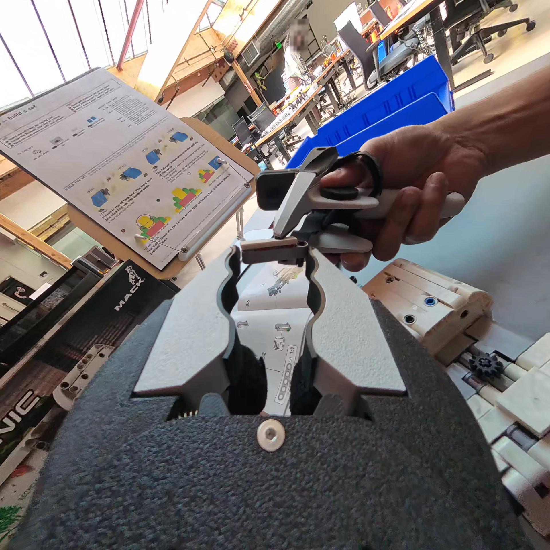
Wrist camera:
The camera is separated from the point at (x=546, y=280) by 18 cm.
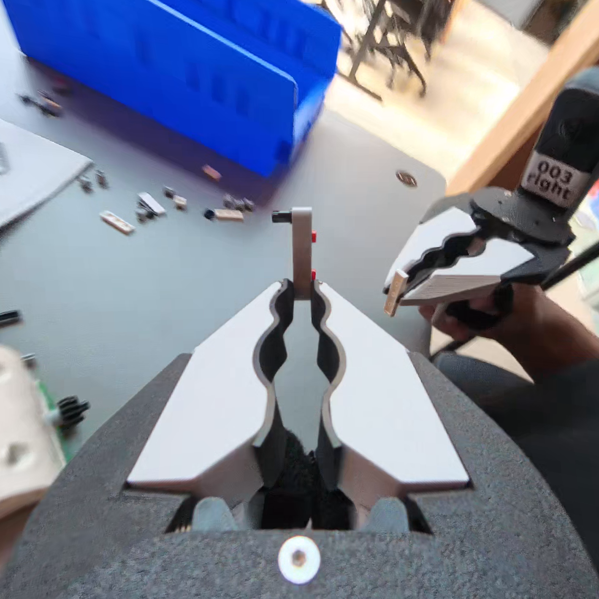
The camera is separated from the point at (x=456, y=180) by 79 cm.
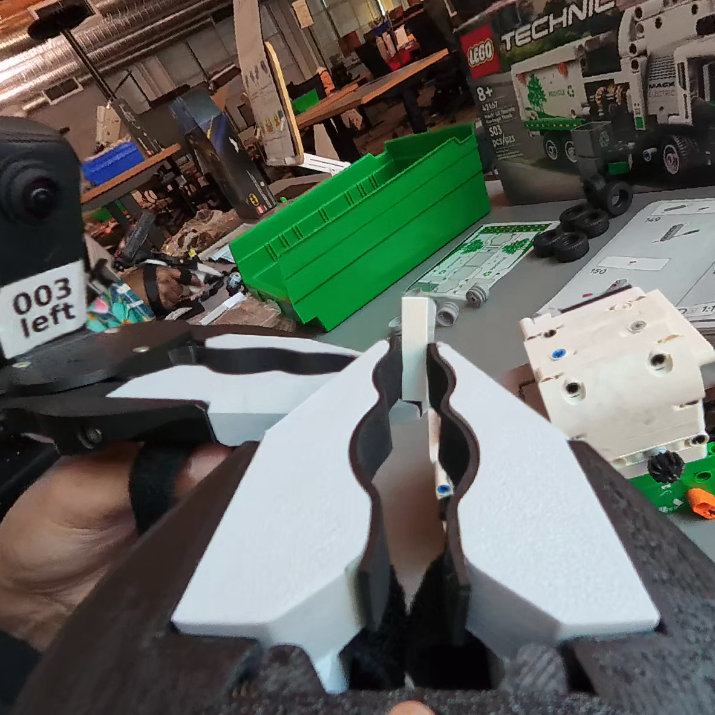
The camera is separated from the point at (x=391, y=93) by 339 cm.
